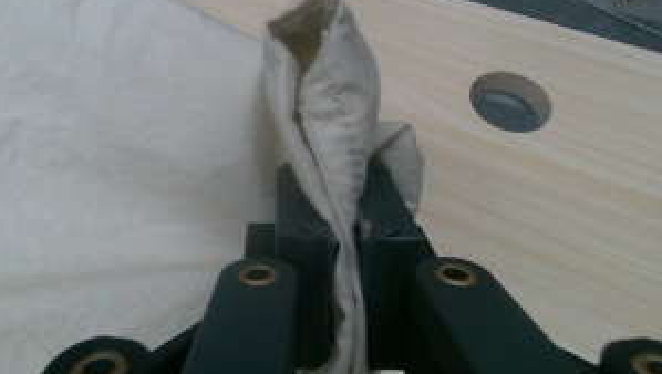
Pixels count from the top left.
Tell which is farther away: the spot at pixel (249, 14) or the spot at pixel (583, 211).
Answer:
the spot at pixel (249, 14)
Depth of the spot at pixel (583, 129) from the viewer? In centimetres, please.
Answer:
around 30.2 cm
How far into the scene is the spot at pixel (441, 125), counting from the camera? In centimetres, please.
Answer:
around 29.7 cm
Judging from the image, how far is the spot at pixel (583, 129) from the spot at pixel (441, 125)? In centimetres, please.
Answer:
around 8.4 cm
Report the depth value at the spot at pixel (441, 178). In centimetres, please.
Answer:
around 27.7 cm
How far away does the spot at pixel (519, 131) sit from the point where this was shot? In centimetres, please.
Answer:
around 30.0 cm
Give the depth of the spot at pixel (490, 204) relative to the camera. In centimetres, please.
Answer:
around 27.1 cm
